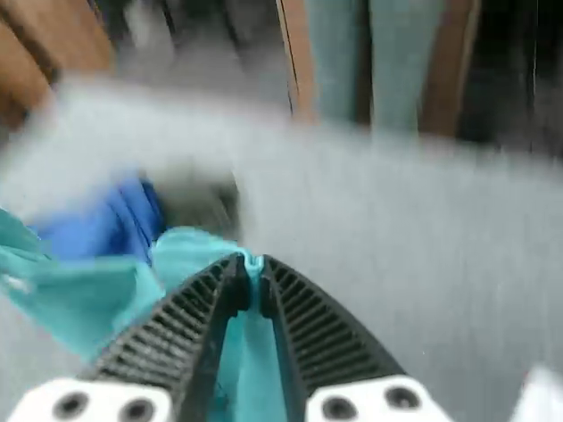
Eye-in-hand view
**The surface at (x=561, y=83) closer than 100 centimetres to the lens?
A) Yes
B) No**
B

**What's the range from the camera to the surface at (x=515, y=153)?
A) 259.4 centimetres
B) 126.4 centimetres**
B

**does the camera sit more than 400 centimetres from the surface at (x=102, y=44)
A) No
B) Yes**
A

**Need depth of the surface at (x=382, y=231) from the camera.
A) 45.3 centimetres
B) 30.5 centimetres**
A

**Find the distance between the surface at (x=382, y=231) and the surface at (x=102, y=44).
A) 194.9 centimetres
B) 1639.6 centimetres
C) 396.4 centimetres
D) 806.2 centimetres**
A

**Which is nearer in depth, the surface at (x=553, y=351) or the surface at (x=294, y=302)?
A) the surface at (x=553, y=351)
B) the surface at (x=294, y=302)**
B

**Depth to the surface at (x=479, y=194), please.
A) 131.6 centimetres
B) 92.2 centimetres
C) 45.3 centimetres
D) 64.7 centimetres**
C

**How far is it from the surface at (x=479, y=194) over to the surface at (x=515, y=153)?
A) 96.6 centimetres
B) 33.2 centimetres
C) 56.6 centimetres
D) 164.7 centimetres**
A

